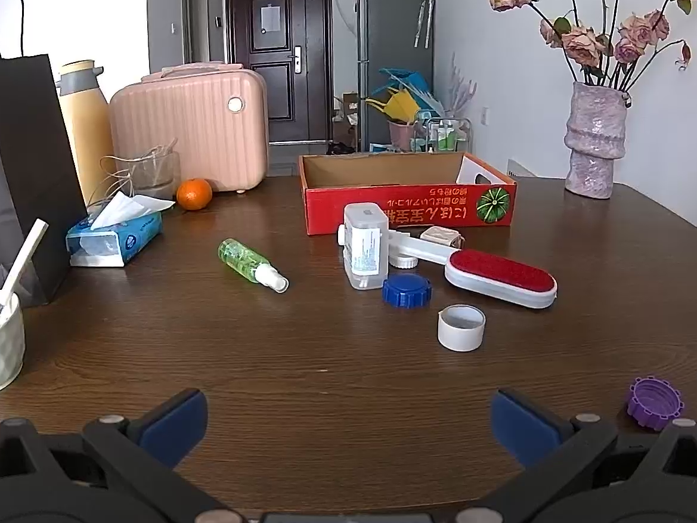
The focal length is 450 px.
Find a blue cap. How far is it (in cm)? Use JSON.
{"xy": [407, 292], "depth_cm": 47.5}
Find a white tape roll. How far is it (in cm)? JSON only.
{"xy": [462, 327], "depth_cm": 43.1}
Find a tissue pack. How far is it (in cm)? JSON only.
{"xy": [115, 237], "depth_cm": 55.0}
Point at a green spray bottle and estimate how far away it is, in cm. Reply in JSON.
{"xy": [252, 264], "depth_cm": 52.0}
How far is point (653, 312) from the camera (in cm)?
45.7
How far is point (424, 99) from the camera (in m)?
2.595
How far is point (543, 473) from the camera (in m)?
0.071
